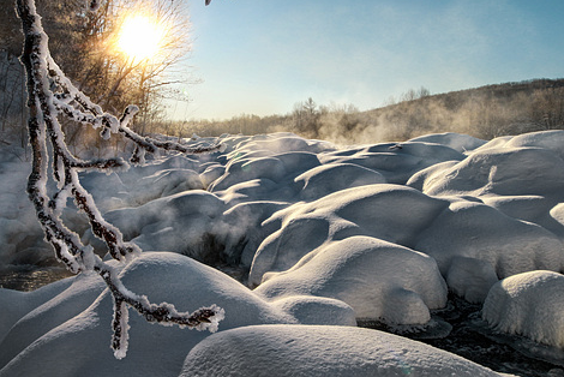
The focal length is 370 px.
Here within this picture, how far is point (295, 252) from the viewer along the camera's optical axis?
14.7 ft

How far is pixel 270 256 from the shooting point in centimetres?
468

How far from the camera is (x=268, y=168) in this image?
8.68m

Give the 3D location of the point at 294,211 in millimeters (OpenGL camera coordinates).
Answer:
(185, -361, -5663)

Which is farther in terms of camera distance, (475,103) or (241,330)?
(475,103)

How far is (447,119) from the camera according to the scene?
35.2 meters

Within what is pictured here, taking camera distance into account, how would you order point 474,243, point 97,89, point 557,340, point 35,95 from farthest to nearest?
point 97,89, point 474,243, point 557,340, point 35,95

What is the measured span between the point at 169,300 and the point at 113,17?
13400 millimetres

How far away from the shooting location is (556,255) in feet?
13.7

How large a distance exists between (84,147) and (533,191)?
575 inches

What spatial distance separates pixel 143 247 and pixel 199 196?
1507 millimetres

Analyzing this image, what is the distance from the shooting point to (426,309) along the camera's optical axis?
356 cm

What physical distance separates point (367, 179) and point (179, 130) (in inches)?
740

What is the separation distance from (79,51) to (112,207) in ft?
22.4

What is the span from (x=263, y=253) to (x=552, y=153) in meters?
4.52

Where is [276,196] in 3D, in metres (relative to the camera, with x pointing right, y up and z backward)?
(-0.11, -0.16, -7.16)

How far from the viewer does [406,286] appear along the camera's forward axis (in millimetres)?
3667

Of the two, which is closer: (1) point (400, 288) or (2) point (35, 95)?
(2) point (35, 95)

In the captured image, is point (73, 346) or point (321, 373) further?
point (73, 346)

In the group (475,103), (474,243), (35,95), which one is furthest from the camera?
(475,103)

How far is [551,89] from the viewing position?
3510 centimetres

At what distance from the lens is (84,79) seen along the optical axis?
12.6 meters

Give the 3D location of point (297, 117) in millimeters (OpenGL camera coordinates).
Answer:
(1210, 5951, -31090)
